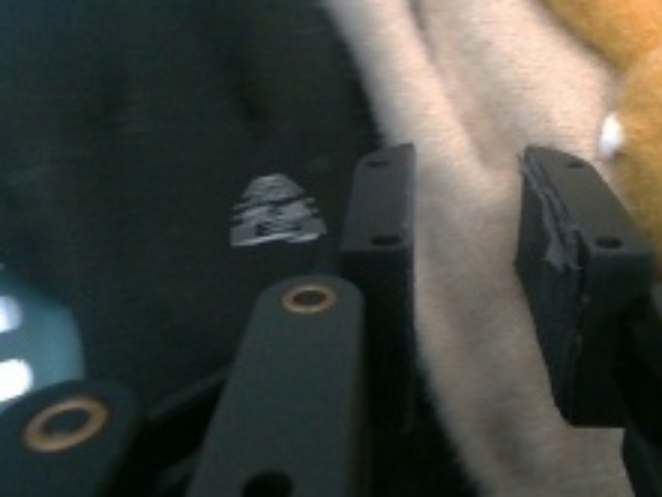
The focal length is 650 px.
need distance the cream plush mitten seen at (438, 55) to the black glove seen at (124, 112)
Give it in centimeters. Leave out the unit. 5.8
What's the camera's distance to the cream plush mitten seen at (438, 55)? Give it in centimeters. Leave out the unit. 11.4
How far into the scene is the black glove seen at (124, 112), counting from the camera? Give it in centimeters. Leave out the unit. 12.5
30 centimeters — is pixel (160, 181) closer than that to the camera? yes
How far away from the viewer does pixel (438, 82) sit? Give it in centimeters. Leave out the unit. 11.4
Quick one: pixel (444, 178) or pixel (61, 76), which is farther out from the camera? pixel (61, 76)
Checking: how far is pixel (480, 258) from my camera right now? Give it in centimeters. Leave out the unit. 10.4
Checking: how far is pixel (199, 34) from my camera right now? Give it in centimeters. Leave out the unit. 12.9
